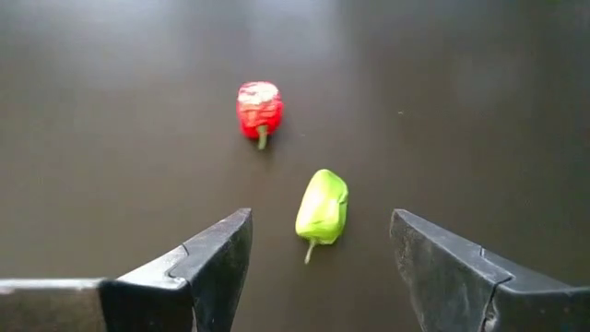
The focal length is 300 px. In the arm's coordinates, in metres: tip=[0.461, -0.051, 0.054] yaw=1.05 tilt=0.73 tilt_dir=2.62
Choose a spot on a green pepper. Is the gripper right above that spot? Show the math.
Green pepper: at (320, 221)
Where the gripper would land: (317, 240)
Offset right in the picture ≈ 0.001 m
Offset up in the picture ≈ 0.009 m
Picture right, in the arm's axes = (cos(yaw), sin(yaw)) = (cos(1.05), sin(1.05)) = (0.498, 0.867)
Picture up, in the arm's axes = (-sin(yaw), cos(yaw)) = (-0.867, 0.498)
Move = offset right × picture right + offset up × picture up = 0.001 × (0.498, 0.867) + 0.009 × (-0.867, 0.498) = (-0.007, 0.005) m
Goal = tip + move = (0.461, -0.051) + (-0.007, 0.005) = (0.454, -0.046) m
Length of the move = √((-0.007)² + 0.005²) = 0.009 m
Lined up (within 0.02 m)? 0.009 < 0.02, so yes
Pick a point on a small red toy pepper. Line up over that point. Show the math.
Small red toy pepper: at (259, 107)
Where the gripper would land: (317, 240)
Offset right in the picture ≈ -0.032 m
Offset up in the picture ≈ 0.074 m
Picture right, in the arm's axes = (cos(yaw), sin(yaw)) = (cos(1.05), sin(1.05)) = (0.498, 0.867)
Picture up, in the arm's axes = (-sin(yaw), cos(yaw)) = (-0.867, 0.498)
Move = offset right × picture right + offset up × picture up = -0.032 × (0.498, 0.867) + 0.074 × (-0.867, 0.498) = (-0.080, 0.009) m
Goal = tip + move = (0.461, -0.051) + (-0.080, 0.009) = (0.381, -0.042) m
Length of the move = √((-0.080)² + 0.009²) = 0.081 m
Already lined up (within 0.02 m)? 0.081 ≥ 0.02, so no
